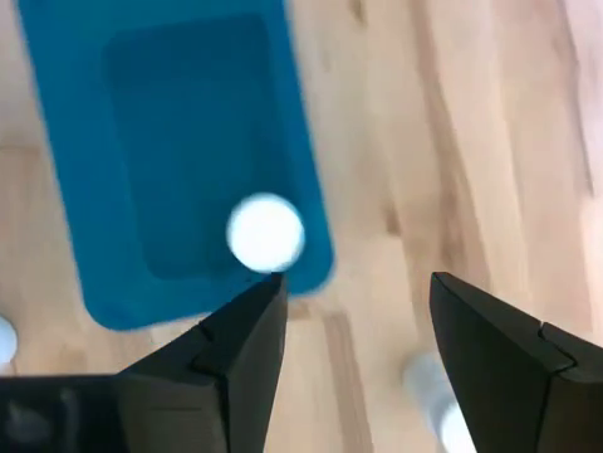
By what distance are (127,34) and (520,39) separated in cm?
25.9

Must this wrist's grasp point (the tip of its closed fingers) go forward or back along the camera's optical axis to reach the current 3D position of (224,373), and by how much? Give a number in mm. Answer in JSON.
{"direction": "back", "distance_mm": 46}

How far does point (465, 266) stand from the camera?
280mm

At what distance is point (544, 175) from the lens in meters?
0.28

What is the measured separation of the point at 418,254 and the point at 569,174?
124 mm

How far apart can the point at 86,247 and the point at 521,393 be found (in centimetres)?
20.7

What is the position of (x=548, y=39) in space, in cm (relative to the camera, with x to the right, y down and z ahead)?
(17.2, -13.0, 27.1)

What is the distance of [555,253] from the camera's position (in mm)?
281

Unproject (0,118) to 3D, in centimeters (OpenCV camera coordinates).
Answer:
(-18.4, -6.6, 26.2)

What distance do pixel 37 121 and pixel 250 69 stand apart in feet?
0.45

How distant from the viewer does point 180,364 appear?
64mm

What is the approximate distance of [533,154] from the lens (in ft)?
0.90

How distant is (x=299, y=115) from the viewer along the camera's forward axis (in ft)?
0.88

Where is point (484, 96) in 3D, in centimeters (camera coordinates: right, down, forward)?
(12.6, -8.9, 27.1)

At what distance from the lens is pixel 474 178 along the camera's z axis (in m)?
0.28

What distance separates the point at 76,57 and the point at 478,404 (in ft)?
0.84

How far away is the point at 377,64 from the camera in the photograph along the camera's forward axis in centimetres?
26.7

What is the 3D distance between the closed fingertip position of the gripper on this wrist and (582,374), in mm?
59

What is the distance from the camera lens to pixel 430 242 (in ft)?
0.91

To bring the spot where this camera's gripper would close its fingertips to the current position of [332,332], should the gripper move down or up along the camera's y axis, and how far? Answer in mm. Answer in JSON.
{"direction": "down", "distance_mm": 54}

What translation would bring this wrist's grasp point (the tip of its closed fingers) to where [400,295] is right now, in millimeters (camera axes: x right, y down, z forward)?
(51, 29, 172)
